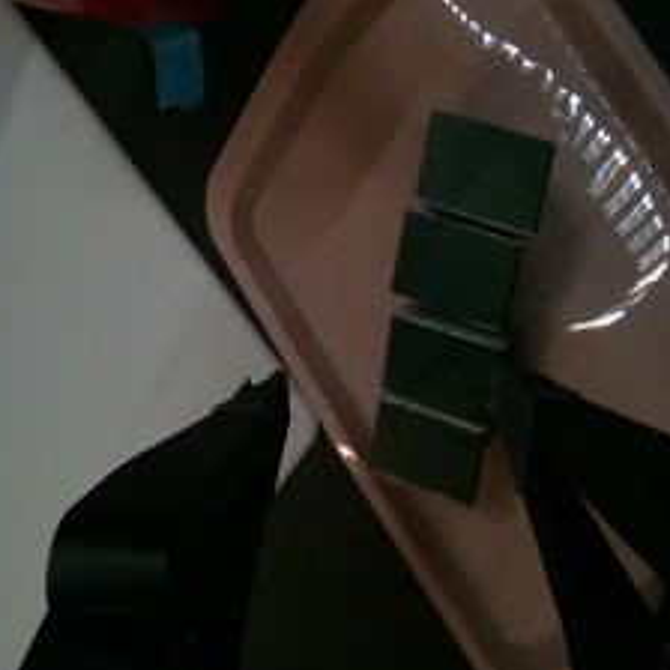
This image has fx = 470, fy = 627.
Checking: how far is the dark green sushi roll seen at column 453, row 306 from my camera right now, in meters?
0.15 meters.

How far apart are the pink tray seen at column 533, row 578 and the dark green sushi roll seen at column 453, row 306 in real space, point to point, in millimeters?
101 millimeters.

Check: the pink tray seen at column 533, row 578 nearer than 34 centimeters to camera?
Yes.

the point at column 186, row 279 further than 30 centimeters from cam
No.

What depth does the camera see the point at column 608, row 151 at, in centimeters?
16 centimeters.

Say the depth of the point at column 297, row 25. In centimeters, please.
18 centimeters.

